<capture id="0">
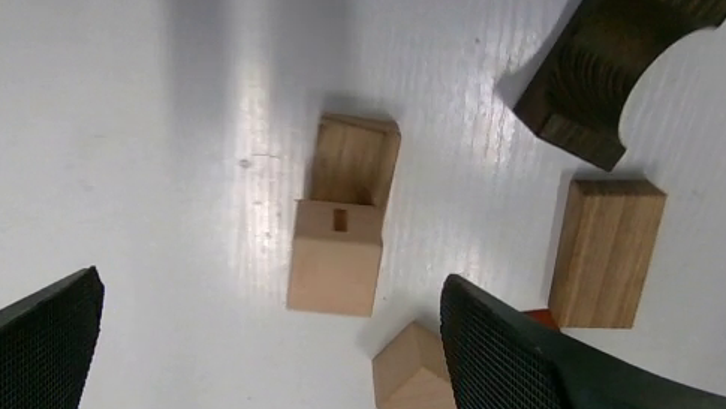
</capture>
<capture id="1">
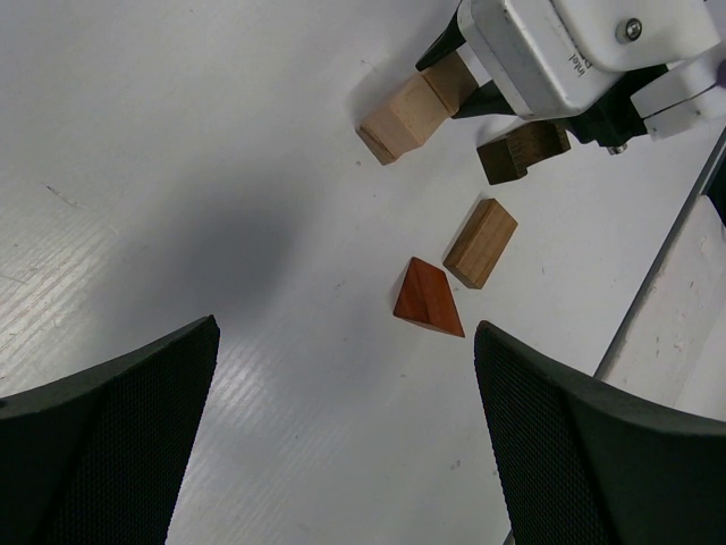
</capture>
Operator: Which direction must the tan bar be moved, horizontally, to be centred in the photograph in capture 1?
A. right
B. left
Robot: B.
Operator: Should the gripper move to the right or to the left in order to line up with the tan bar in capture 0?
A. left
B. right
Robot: B.
